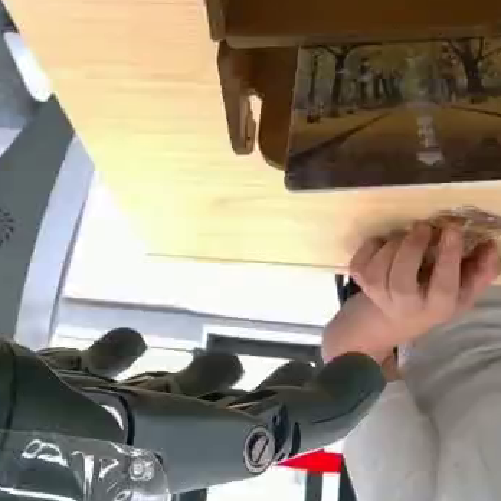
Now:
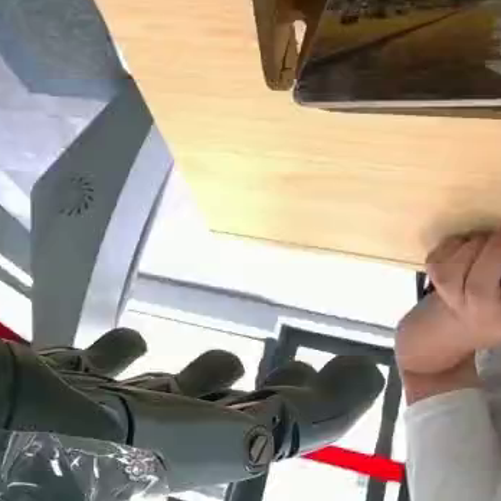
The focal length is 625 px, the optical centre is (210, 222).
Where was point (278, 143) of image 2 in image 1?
[209, 170]
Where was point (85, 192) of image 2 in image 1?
[5, 223]
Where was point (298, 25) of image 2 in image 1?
[253, 99]
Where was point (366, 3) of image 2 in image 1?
[323, 104]
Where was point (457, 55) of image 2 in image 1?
[395, 148]
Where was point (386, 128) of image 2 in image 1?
hidden
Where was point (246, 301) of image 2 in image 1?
[171, 314]
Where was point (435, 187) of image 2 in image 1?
[353, 199]
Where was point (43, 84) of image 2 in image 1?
out of view
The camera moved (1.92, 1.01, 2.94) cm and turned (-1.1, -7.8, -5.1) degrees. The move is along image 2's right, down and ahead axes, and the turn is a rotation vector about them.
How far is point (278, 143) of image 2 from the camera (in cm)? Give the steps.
Same point in image 1: (209, 170)
Lens distortion: small
Without the rotation = (209, 170) rotated by (1.1, 7.8, 5.1) degrees = (300, 161)
Shift in x = 300 − 278 = 22 px
Pixels from centre = 300 − 210 = 90 px
Depth = (focal length × move right − pixels from centre × move ahead) / shift = (625 × 1.92 − 90 × 2.94) / 22 = (1200 − 264.6) / 22 = 935.4 / 22 = 42.5 cm
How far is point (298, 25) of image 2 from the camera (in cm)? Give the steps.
Same point in image 1: (253, 99)
Lens distortion: small
Without the rotation = (253, 99) rotated by (1.1, 7.8, 5.1) degrees = (352, 92)
Shift in y = 92 − 25 = 67 px
Pixels from centre = 92 − 222 = -130 px
Depth = (focal length × move down − pixels from centre × move ahead) / shift = (625 × 1.01 − (-130) × 2.94) / 67 = (631.25 − (-382.2)) / 67 = 1013.45 / 67 = 15.1 cm
